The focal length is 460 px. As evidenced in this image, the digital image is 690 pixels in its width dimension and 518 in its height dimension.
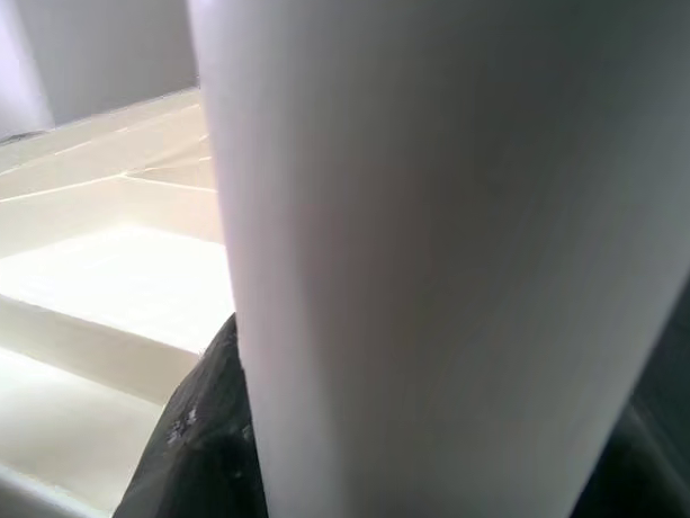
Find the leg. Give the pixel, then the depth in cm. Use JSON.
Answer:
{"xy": [433, 270], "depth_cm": 5.2}

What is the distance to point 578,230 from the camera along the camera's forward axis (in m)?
0.051

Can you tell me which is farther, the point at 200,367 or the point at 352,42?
the point at 200,367

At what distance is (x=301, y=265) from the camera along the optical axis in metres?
0.057

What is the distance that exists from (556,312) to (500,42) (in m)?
0.031

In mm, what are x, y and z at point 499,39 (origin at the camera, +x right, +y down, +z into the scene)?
(15, -21, 43)

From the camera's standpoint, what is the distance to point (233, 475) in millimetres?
60

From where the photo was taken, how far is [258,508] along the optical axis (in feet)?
0.206

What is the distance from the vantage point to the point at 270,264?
0.060 meters

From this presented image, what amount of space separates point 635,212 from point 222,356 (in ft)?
0.190

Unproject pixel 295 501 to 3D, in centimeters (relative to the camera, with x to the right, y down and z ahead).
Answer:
(-0.7, 3.3, 6.2)

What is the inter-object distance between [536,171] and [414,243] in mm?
15

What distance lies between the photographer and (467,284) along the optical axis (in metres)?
0.052

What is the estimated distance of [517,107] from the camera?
4.5cm

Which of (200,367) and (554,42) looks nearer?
(554,42)

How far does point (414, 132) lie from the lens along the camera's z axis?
47 millimetres

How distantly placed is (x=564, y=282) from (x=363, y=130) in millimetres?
29
